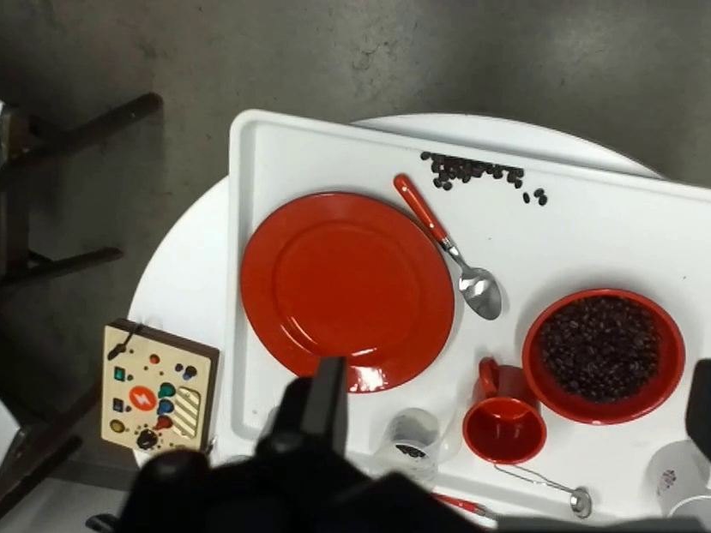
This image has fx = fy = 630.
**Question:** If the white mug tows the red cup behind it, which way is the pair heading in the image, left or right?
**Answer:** right

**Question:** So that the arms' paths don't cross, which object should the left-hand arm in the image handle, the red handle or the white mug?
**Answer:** the red handle

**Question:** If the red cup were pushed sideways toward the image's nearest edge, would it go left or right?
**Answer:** right

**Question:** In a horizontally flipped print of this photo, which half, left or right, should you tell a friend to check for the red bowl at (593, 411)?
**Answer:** left

